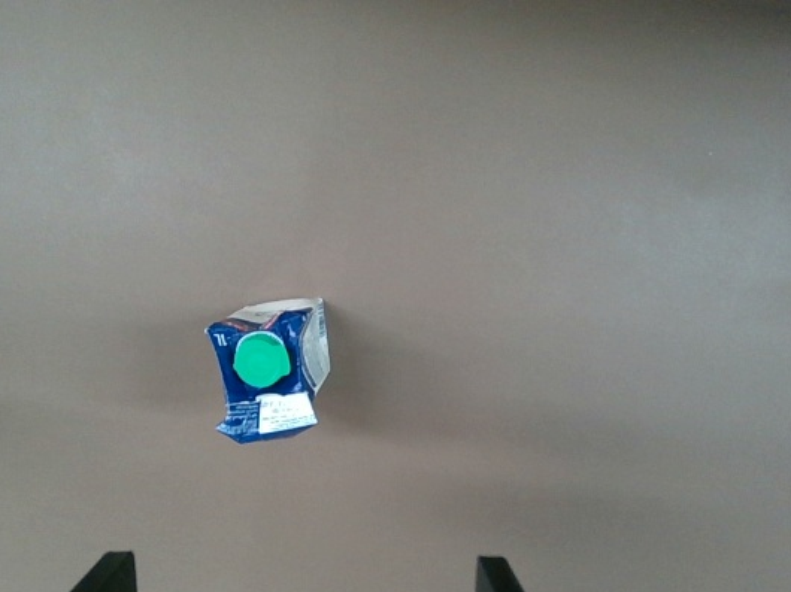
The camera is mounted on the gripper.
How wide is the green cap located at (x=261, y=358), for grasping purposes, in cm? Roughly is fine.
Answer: 3 cm
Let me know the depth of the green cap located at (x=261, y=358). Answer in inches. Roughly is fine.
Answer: 14 in
